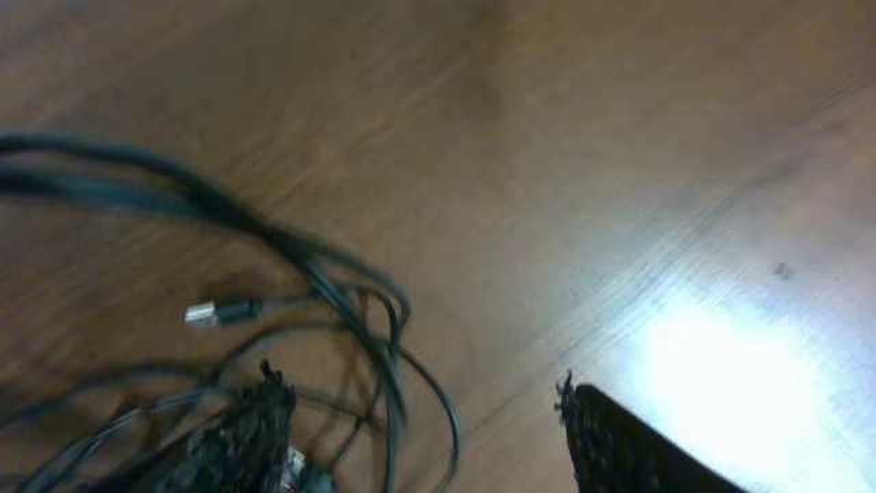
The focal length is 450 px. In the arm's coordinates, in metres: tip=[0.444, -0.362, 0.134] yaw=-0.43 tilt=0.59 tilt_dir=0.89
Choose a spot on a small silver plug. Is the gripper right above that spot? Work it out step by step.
Small silver plug: at (203, 314)
Spot straight below the gripper: (393, 341)
Offset right in the image ≈ -0.093 m
Offset up in the image ≈ 0.014 m
Image right, in the arm's axes = (cos(yaw), sin(yaw)) = (cos(-0.43), sin(-0.43)) = (0.909, -0.417)
Image up, in the arm's axes = (-sin(yaw), cos(yaw)) = (0.417, 0.909)
Move = offset right * image right + offset up * image up = -0.093 * (0.909, -0.417) + 0.014 * (0.417, 0.909) = (-0.079, 0.052) m
Target = tip + move = (0.444, -0.362) + (-0.079, 0.052) = (0.365, -0.310) m
Length of the move = sqrt((-0.079)^2 + 0.052^2) = 0.095 m
Lined up (within 0.02 m)? 0.095 >= 0.02, so no
